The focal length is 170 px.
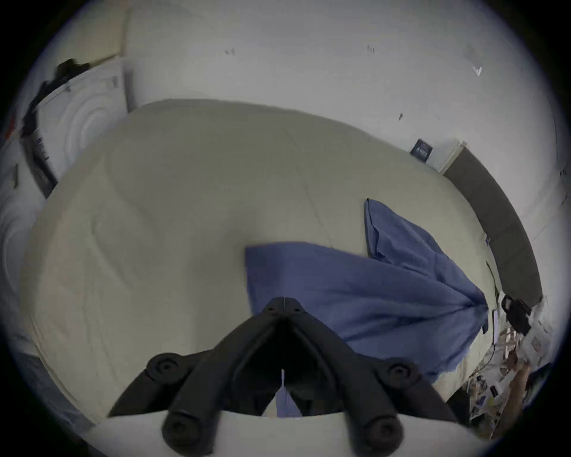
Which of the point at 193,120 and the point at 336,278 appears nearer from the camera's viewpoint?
the point at 336,278

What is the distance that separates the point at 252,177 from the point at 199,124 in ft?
1.051

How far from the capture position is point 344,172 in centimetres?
40.8

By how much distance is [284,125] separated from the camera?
515 millimetres

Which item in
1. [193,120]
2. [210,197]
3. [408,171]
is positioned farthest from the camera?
[408,171]

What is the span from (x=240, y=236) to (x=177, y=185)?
0.165 m

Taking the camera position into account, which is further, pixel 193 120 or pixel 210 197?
pixel 193 120

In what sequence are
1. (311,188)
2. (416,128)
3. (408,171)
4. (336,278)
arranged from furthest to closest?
(416,128), (408,171), (311,188), (336,278)

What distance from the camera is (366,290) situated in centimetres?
23.1

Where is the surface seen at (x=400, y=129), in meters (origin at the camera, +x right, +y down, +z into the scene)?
(0.695, -0.605, 0.746)

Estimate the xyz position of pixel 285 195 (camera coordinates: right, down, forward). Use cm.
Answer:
(0.0, -6.3, 30.7)

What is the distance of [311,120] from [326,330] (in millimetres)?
756

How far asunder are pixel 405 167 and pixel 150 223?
886 millimetres

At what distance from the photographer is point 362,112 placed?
709 millimetres

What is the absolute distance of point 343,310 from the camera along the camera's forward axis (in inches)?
8.20

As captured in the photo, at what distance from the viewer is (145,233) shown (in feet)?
0.667

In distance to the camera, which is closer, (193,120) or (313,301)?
(313,301)

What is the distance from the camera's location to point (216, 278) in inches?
7.86

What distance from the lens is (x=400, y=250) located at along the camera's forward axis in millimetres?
279

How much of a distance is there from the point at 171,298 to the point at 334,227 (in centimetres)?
27.5

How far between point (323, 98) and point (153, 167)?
815mm

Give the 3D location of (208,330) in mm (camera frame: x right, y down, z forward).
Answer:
(-91, 120, 163)

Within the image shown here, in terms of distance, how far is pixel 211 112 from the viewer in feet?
1.615
